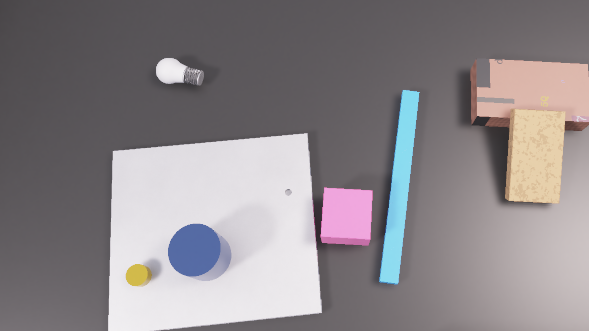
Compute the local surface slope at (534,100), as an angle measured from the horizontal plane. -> 0 deg
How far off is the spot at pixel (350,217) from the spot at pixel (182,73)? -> 19.1 centimeters
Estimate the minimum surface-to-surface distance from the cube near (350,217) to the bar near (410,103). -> 1.2 centimeters
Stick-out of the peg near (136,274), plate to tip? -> 1.1 centimeters
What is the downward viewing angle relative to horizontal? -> 75 deg
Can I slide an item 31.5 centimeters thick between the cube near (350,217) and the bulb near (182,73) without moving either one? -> no
